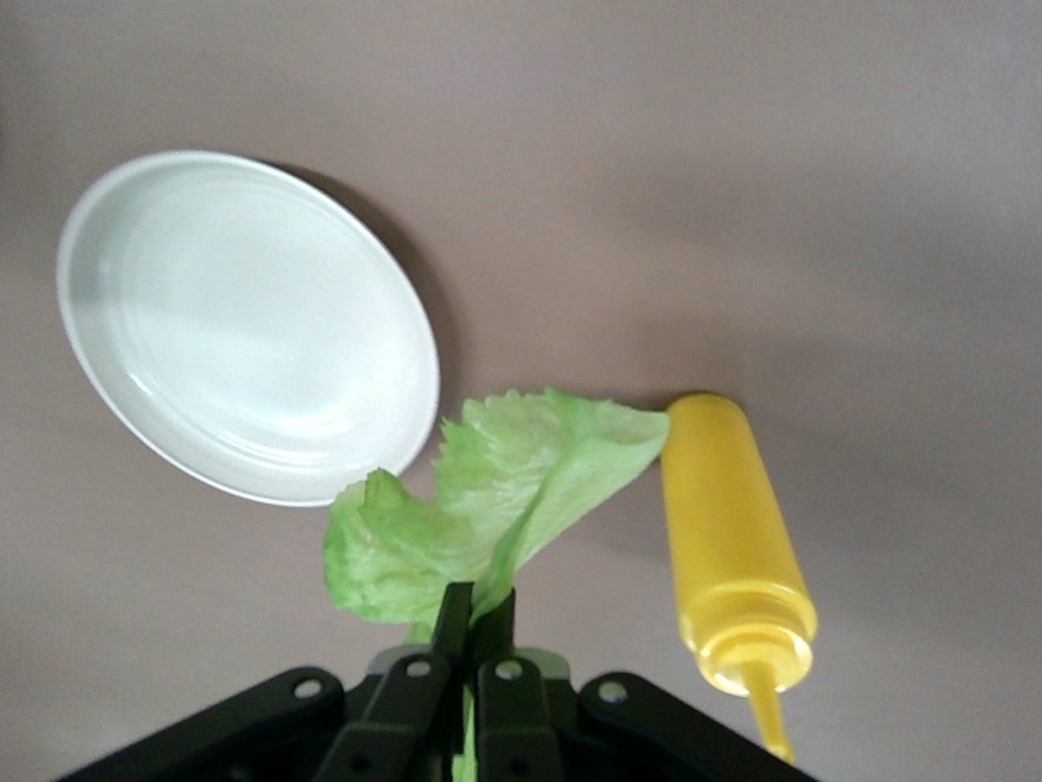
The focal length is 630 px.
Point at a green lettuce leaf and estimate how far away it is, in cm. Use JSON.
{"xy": [529, 463], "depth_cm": 17.5}
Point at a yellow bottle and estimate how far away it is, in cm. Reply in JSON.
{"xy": [746, 615], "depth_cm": 20.3}
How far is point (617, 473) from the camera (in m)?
0.164
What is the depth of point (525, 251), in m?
0.297
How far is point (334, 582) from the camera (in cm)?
18.4
